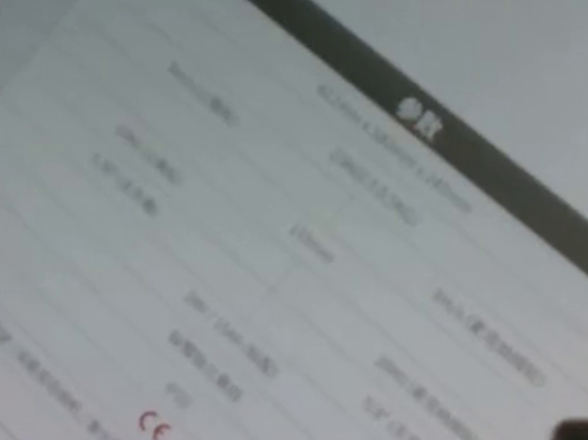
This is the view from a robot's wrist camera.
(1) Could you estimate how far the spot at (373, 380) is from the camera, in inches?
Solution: 9 inches
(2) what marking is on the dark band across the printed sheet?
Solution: white Chinese characters
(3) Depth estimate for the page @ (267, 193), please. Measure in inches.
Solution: 9 inches
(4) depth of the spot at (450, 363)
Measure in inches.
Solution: 8 inches
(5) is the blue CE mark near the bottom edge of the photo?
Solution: it's near the bottom, but red
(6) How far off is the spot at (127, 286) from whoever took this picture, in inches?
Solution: 9 inches
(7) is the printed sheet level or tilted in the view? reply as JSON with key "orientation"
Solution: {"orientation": "tilted"}
